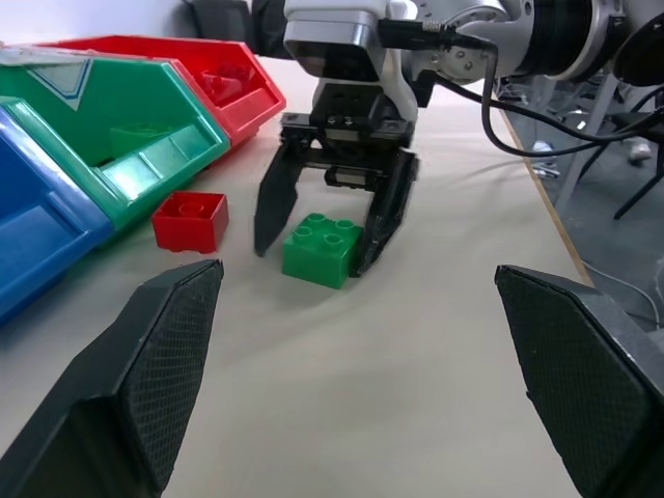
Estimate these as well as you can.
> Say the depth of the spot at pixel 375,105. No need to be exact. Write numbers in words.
two hundred eleven millimetres
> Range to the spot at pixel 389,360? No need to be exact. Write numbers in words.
one hundred sixty-seven millimetres
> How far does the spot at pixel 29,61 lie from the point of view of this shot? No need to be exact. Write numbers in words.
two hundred seventy-six millimetres
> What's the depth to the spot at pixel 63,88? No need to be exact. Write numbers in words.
two hundred eighty-five millimetres
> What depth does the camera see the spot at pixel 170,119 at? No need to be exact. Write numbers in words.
two hundred eighty-six millimetres
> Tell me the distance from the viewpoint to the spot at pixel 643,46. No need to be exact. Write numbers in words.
two hundred forty-nine millimetres
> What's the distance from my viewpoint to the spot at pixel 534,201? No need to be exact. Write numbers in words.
two hundred ninety-five millimetres
